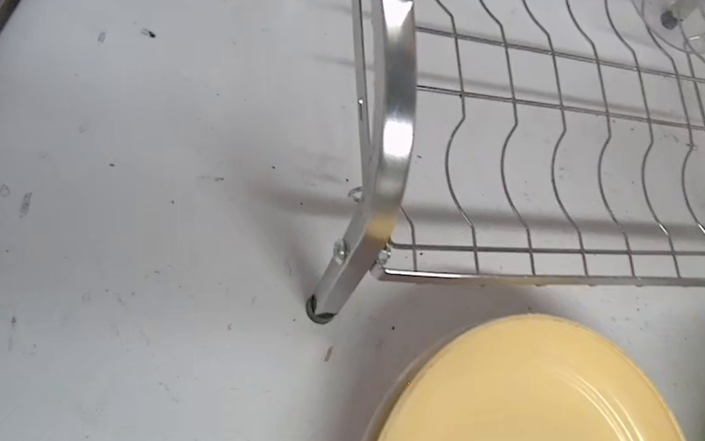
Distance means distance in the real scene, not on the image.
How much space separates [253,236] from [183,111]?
7.6 cm

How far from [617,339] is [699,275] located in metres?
0.094

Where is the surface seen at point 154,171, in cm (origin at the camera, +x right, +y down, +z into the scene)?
(-9.9, -2.3, 32.1)

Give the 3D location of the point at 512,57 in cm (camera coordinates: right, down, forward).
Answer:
(11.6, -10.8, 41.6)

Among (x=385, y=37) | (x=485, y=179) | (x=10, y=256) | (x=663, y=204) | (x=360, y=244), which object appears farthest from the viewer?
(x=663, y=204)

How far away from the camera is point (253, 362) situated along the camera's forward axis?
0.985 ft

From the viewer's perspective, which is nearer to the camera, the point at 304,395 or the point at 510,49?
the point at 304,395

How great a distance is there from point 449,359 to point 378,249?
75 millimetres

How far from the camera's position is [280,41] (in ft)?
1.209

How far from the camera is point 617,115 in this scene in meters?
0.423

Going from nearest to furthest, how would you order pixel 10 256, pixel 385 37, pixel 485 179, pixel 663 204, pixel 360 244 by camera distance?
pixel 385 37
pixel 360 244
pixel 10 256
pixel 485 179
pixel 663 204

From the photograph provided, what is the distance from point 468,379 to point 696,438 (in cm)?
18.9

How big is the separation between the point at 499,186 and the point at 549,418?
140 mm

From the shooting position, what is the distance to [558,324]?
293 mm

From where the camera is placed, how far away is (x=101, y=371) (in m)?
0.282

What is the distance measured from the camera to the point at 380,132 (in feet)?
0.659

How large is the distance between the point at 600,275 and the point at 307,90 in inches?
8.55

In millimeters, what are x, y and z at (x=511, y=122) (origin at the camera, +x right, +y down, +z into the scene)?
(110, -62, 395)

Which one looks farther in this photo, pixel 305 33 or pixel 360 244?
pixel 305 33

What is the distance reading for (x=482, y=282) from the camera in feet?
1.136

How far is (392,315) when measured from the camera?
32.8cm

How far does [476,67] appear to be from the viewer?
15.88 inches

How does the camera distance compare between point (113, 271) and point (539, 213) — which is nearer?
point (113, 271)
